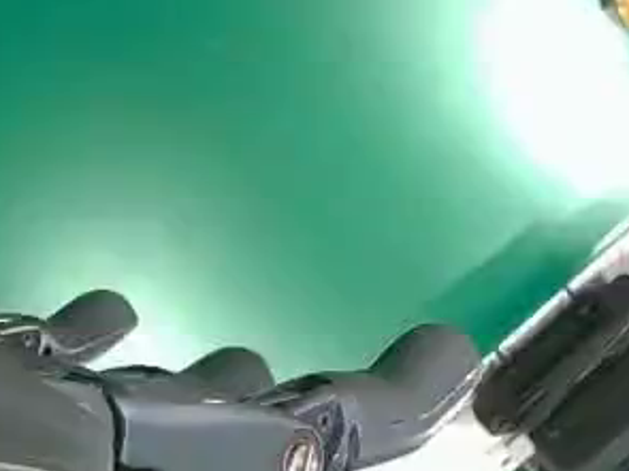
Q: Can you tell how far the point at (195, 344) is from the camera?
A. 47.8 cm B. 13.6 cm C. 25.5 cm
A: A
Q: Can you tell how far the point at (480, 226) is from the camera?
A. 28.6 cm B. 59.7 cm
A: B
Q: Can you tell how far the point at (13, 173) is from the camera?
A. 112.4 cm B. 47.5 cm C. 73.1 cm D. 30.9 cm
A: D
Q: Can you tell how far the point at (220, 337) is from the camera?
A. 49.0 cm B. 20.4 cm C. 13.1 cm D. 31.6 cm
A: A
